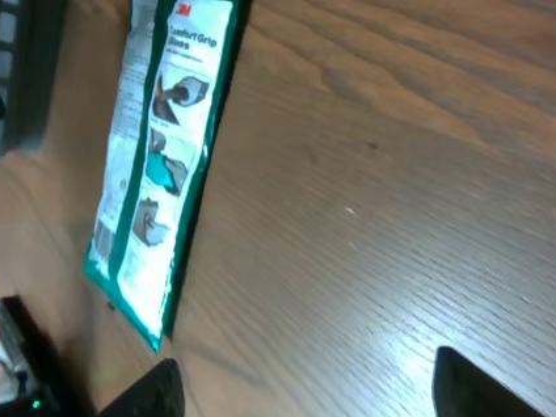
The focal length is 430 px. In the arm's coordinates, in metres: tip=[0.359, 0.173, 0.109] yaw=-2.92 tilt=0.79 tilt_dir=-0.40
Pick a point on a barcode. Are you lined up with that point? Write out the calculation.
Barcode: pixel (101, 238)
Going straight down, the gripper lands at: (472, 314)
Error right in the image ≈ -0.317 m
Error up in the image ≈ 0.031 m
Image right, in the arm's axes = (cos(yaw), sin(yaw)) = (cos(-2.92), sin(-2.92)) = (-0.976, -0.220)
Image up, in the arm's axes = (-sin(yaw), cos(yaw)) = (0.220, -0.976)
Move = error right × image right + error up × image up = -0.317 × (-0.976, -0.220) + 0.031 × (0.220, -0.976) = (0.316, 0.039) m
New position = tip + move = (0.359, 0.173) + (0.316, 0.039) = (0.675, 0.212) m
Distance to move = √(0.316² + 0.039²) = 0.318 m
Lined up (within 0.02 m)? 0.318 ≥ 0.02, so no
